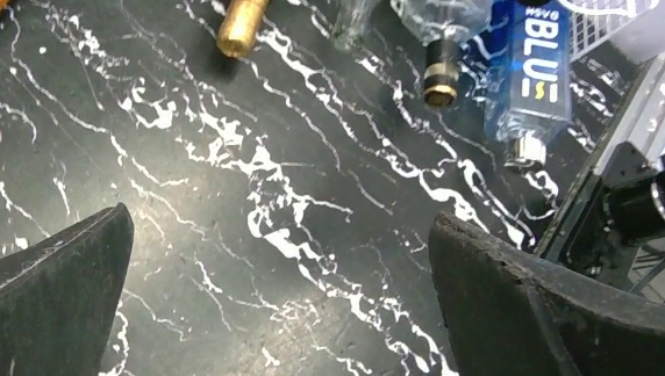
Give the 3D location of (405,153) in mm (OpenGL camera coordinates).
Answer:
(66, 32, -469)

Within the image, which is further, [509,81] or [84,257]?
[509,81]

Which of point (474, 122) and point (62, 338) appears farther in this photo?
point (474, 122)

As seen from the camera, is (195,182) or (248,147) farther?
(248,147)

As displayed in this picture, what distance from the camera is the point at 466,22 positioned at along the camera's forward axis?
1.535 feet

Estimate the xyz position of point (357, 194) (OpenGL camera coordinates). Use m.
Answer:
(0.020, -0.005, -0.434)

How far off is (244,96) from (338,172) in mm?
102

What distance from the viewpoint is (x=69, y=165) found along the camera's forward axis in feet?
1.10

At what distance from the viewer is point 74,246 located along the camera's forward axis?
108 mm

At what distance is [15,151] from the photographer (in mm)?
323

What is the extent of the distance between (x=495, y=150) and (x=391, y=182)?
5.35 inches

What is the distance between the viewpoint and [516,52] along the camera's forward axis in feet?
1.58

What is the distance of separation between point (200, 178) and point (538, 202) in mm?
341

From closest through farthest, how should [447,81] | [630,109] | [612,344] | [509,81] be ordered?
[612,344], [447,81], [509,81], [630,109]

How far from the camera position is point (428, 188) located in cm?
46.9

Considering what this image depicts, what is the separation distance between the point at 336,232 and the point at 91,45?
244 mm

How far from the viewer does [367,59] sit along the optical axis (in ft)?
1.59

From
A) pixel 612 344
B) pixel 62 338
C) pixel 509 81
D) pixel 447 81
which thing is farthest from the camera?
pixel 509 81

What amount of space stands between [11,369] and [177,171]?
29.7cm

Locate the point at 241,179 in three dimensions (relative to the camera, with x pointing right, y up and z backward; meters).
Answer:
(-0.072, 0.007, -0.391)

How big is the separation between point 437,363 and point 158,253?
0.779ft

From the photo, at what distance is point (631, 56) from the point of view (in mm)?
703

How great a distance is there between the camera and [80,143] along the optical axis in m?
0.34
